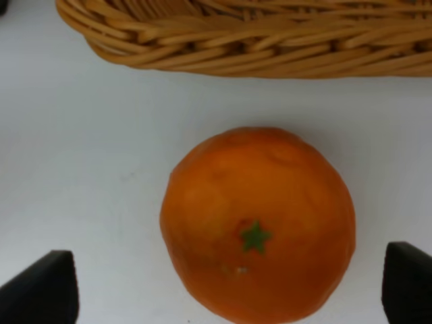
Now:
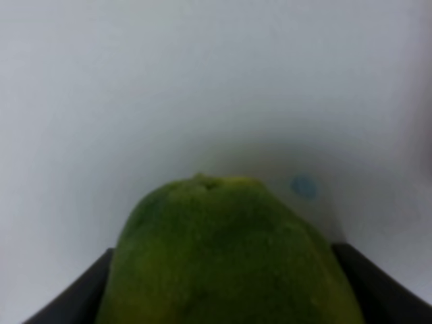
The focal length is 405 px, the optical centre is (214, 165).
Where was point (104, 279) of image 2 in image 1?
on the gripper
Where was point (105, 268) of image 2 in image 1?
on the gripper
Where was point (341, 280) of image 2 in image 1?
on the gripper
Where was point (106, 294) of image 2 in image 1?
on the gripper
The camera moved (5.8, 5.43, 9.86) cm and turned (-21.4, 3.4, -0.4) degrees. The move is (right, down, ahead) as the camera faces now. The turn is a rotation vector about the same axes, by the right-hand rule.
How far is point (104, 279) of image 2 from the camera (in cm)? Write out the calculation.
Same point in image 1: it moves with the camera, so can't triangulate
Depth by eye: about 9.7 cm
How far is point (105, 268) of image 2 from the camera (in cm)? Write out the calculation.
Same point in image 1: it moves with the camera, so can't triangulate
Depth by eye: about 10.2 cm
